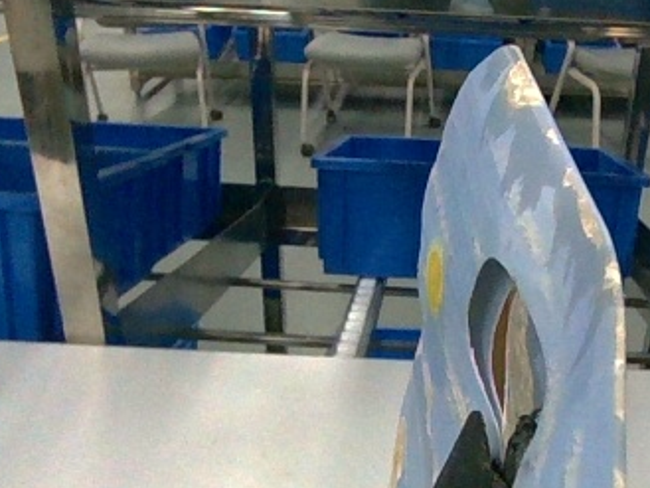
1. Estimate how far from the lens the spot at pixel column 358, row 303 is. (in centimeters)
104 centimeters
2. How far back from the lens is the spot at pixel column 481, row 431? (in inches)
3 inches
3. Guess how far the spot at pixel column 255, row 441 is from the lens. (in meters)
0.63 meters
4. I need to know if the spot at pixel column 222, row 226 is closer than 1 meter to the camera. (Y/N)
N
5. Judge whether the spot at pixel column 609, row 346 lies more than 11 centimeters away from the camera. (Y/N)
N
